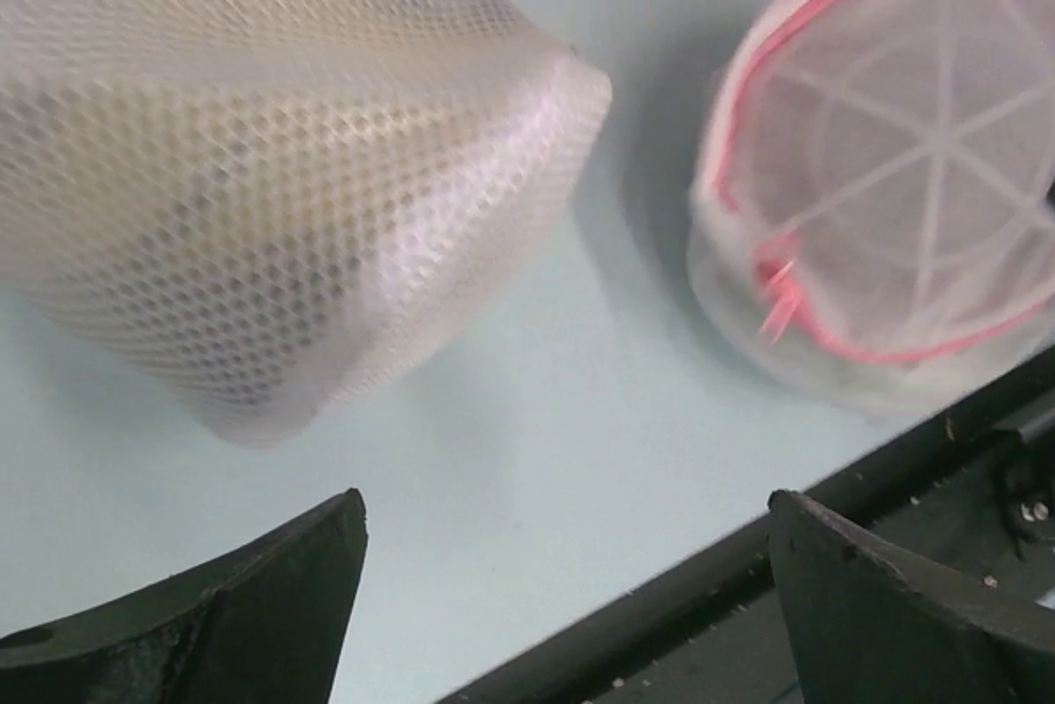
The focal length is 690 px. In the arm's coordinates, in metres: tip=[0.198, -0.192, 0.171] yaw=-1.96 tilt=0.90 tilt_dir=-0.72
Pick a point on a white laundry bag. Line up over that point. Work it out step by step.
White laundry bag: pixel (886, 257)
Going straight down, the gripper lands at: (429, 456)
Error right in the image ≈ 0.161 m
Error up in the image ≈ 0.078 m
Image right, in the arm's axes = (cos(yaw), sin(yaw)) = (cos(-1.96), sin(-1.96)) = (-0.379, -0.925)
Image up, in the arm's axes = (-sin(yaw), cos(yaw)) = (0.925, -0.379)
Move = error right × image right + error up × image up = 0.161 × (-0.379, -0.925) + 0.078 × (0.925, -0.379) = (0.011, -0.178) m
Target = tip + move = (0.198, -0.192) + (0.011, -0.178) = (0.209, -0.370) m
Distance to move = √(0.011² + (-0.178)²) = 0.178 m
Lined up before the move (within 0.02 m)? 0.178 ≥ 0.02, so no
